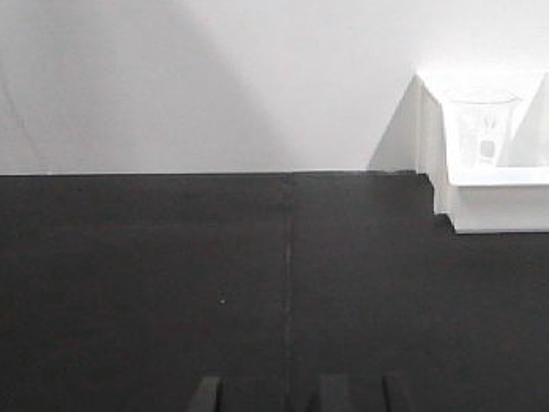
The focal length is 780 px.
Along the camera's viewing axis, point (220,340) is 52.9cm out.
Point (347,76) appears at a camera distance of 87.1cm.
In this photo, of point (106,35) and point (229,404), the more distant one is point (106,35).
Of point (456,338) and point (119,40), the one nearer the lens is point (456,338).
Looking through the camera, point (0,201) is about 81.9cm away.
